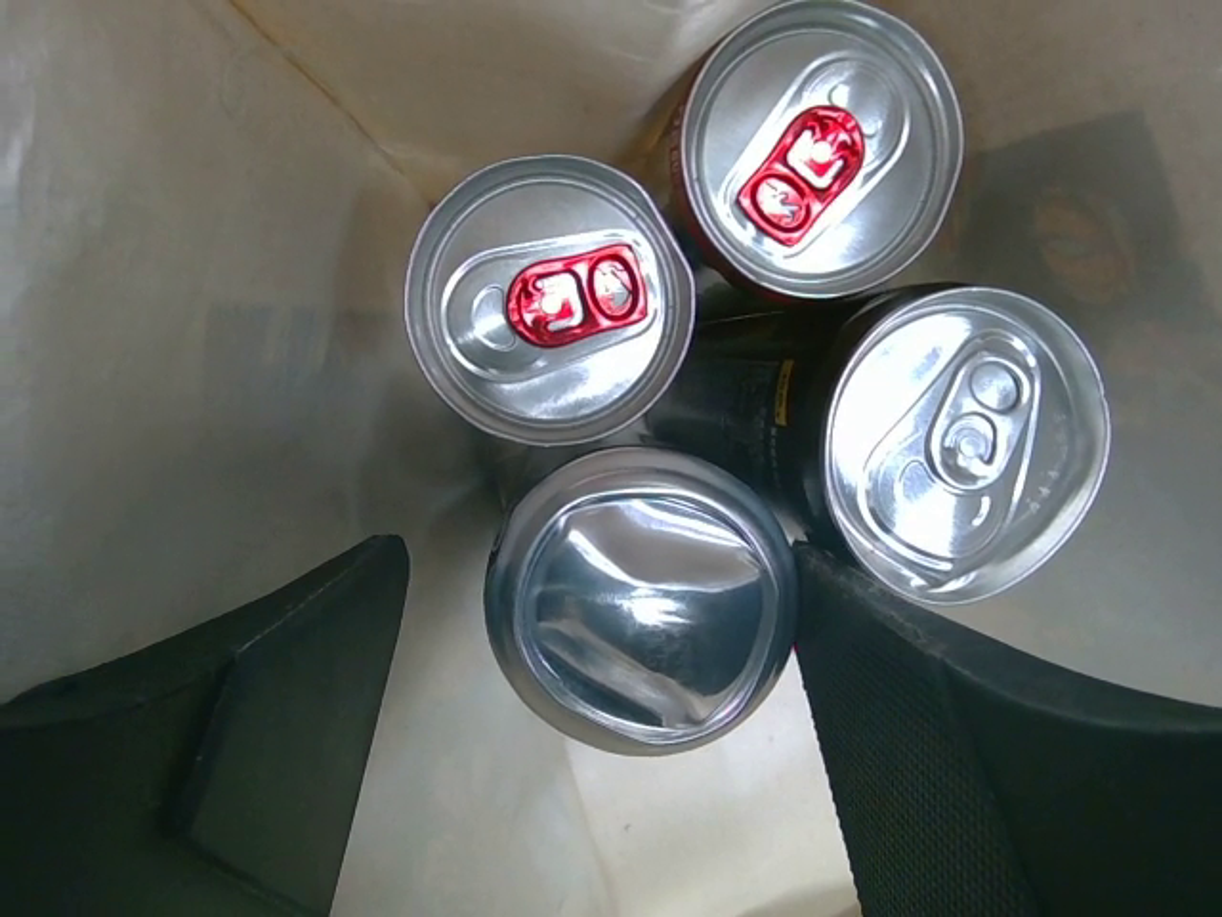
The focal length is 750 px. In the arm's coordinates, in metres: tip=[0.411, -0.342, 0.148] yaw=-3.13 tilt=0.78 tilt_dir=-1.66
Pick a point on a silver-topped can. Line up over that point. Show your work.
Silver-topped can: at (548, 306)
Where the gripper would land: (589, 555)
Gap right in the image ≈ -0.008 m
Gap up in the image ≈ 0.048 m
Image right, in the arm's axes = (cos(yaw), sin(yaw)) = (cos(-3.13), sin(-3.13)) = (-1.000, -0.012)
Image up, in the arm's axes = (-sin(yaw), cos(yaw)) = (0.012, -1.000)
Move = gap right · image right + gap up · image up = -0.008 · (-1.000, -0.012) + 0.048 · (0.012, -1.000) = (0.009, -0.048) m
Goal = tip + move = (0.411, -0.342) + (0.009, -0.048) = (0.420, -0.390) m
Length of the move = √(0.009² + (-0.048)²) = 0.049 m
Already lined up (within 0.02 m)? 0.049 ≥ 0.02, so no
